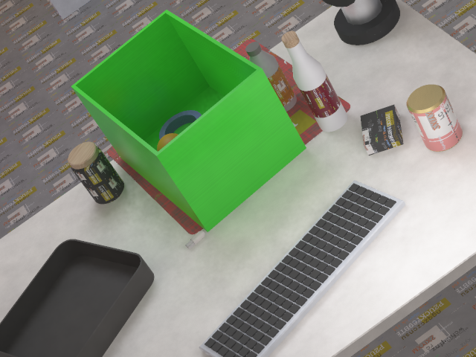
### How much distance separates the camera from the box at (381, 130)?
About 2.45 meters.

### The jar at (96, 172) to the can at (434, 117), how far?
About 0.73 meters.

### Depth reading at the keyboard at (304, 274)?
About 2.30 meters.

